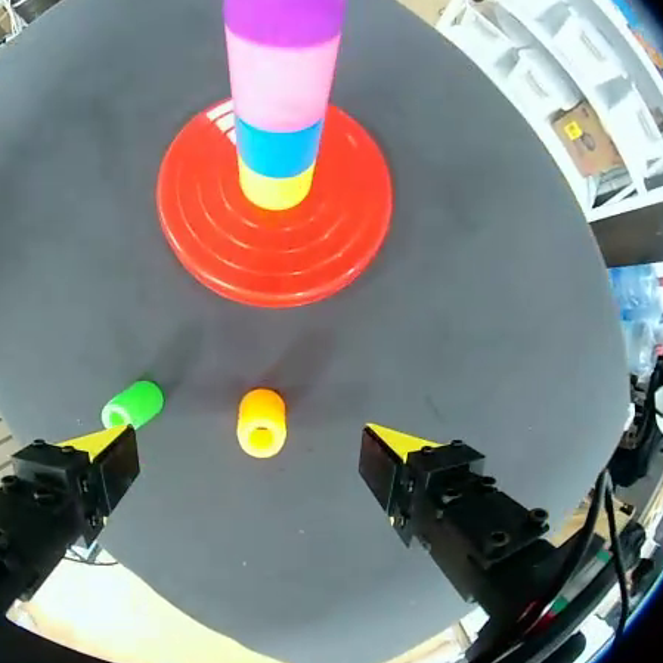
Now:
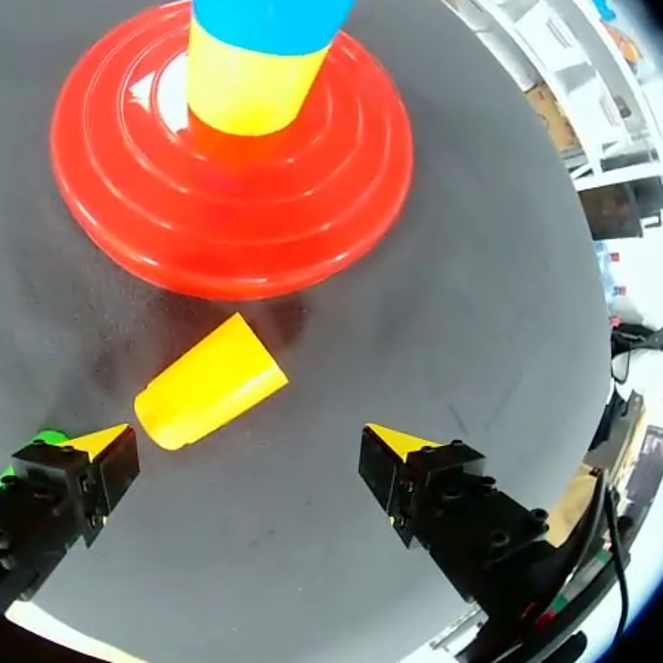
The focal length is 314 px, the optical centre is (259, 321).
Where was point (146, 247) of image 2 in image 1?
[210, 268]
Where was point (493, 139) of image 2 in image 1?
[487, 182]
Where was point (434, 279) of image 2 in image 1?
[410, 299]
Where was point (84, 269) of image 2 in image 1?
[172, 277]
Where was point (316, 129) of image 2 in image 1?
[319, 196]
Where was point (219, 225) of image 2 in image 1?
[254, 259]
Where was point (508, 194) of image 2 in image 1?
[495, 230]
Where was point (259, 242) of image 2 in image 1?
[276, 270]
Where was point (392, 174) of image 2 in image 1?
[371, 225]
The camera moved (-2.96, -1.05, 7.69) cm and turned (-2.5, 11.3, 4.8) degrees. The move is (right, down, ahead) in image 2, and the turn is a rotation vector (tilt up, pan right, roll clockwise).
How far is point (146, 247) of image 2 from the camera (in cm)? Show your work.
In image 1: (210, 268)
Lens distortion: too large to triangulate
Depth ~ 10.2 cm
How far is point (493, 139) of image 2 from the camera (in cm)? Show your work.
In image 1: (487, 182)
Lens distortion: too large to triangulate
Depth ~ 15.8 cm
